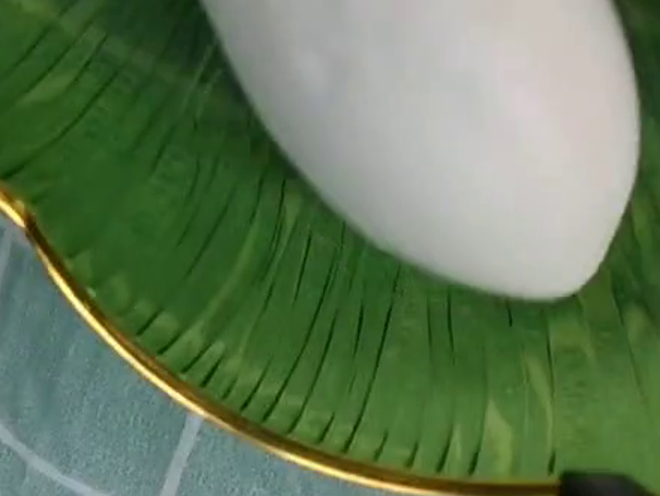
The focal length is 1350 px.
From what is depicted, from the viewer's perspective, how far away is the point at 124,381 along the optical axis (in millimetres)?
241

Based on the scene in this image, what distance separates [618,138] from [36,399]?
12.7 centimetres

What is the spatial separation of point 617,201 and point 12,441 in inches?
5.12

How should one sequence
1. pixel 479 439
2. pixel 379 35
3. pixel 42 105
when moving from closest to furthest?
1. pixel 379 35
2. pixel 479 439
3. pixel 42 105

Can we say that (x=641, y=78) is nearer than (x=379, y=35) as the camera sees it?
No

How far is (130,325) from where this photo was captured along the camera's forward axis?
197 millimetres

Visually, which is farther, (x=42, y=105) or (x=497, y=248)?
(x=42, y=105)

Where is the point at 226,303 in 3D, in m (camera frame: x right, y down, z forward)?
(-0.015, 0.008, 0.204)

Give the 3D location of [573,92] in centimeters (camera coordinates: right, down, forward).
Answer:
(2.8, -1.8, 16.5)

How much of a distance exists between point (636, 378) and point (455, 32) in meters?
0.06

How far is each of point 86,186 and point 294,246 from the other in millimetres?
34

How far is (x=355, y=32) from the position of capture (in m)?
0.17

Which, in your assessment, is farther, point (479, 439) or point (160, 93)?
point (160, 93)

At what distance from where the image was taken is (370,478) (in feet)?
0.62

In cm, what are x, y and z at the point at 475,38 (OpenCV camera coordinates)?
(1.7, -2.5, 16.4)

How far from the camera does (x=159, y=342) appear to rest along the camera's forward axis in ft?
0.65

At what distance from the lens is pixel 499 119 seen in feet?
0.55

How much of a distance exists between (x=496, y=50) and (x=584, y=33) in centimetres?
1.0

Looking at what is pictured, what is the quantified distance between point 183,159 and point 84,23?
29 millimetres

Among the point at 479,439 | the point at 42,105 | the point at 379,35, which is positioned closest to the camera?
the point at 379,35

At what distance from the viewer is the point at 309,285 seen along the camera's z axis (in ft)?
0.69

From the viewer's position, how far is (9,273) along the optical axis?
0.808 ft

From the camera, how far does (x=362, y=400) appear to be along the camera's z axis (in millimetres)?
195
